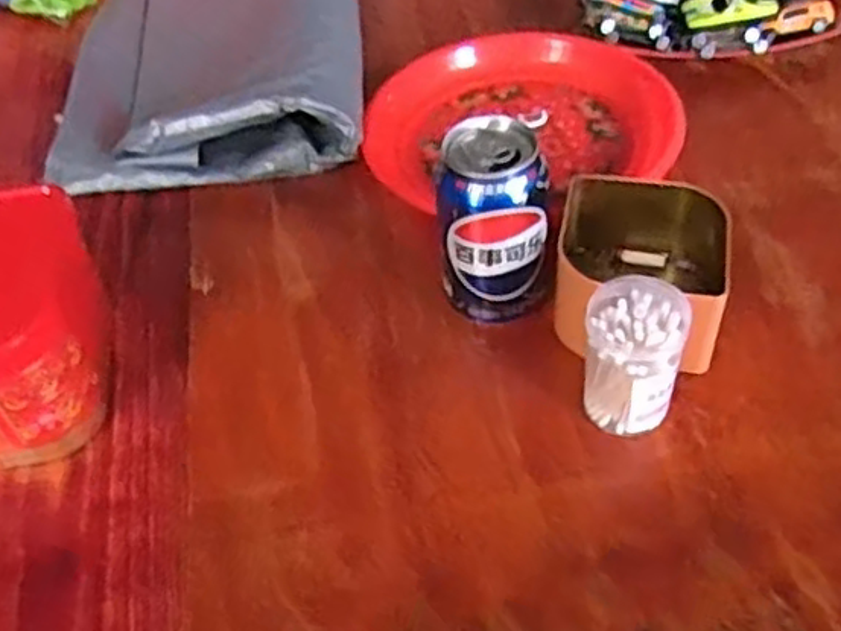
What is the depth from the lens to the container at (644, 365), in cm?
49.5
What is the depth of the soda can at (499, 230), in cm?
53.5
